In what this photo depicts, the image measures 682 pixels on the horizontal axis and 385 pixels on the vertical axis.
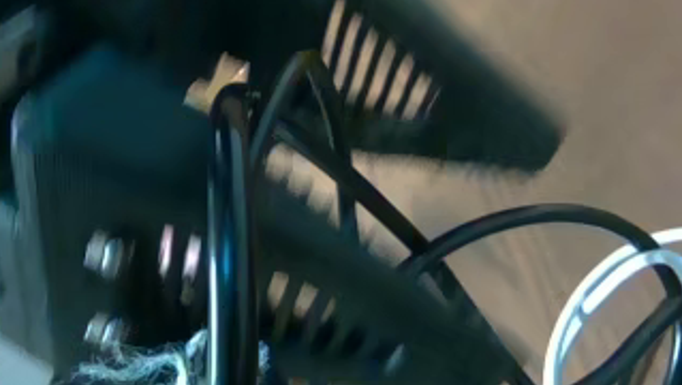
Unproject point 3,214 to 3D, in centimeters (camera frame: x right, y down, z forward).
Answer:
(-5.2, 0.4, 10.1)

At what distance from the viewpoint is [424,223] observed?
46.8 centimetres

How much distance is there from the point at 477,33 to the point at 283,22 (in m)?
0.383

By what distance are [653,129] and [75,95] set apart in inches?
12.95

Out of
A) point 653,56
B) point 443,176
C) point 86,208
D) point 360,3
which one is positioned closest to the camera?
point 86,208

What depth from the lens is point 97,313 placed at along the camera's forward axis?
0.363ft

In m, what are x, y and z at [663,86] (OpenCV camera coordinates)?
(0.153, -0.052, 0.370)

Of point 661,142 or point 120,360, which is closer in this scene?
point 120,360

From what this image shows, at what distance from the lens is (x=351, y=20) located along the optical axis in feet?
0.505

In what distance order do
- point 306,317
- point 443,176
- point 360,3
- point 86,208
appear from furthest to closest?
point 443,176
point 360,3
point 306,317
point 86,208

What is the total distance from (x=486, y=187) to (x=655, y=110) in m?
0.101

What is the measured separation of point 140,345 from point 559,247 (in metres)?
0.293

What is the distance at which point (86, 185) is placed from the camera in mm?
90

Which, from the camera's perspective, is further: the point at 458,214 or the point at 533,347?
the point at 458,214

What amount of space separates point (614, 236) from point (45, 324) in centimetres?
29.8

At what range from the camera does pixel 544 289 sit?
14.66 inches

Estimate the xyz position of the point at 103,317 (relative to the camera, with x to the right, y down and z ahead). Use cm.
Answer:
(-4.0, 2.1, 11.2)

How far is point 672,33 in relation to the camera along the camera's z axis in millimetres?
382

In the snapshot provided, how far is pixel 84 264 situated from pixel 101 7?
4.4cm

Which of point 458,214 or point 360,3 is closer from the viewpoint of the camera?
point 360,3

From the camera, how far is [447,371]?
0.373 ft

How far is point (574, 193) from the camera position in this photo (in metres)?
0.384

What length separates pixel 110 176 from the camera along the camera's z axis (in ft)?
0.294
